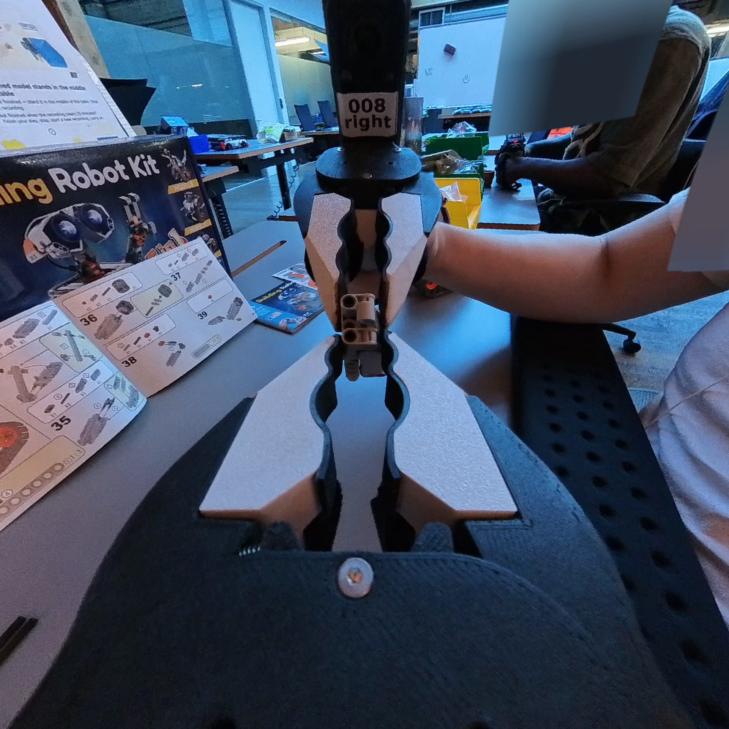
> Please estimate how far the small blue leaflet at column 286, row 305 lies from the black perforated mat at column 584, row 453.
About 419 mm, straight-line.
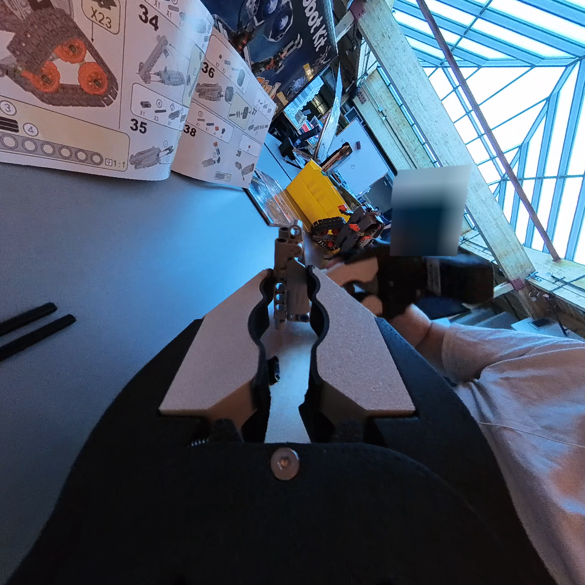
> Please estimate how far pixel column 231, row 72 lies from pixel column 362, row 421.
About 316 mm, straight-line.
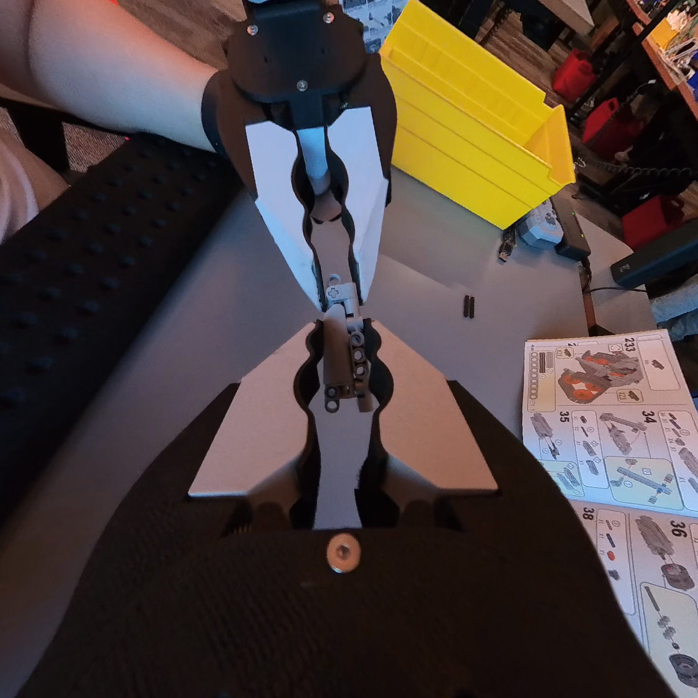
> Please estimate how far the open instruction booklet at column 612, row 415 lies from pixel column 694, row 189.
About 4141 mm, straight-line.
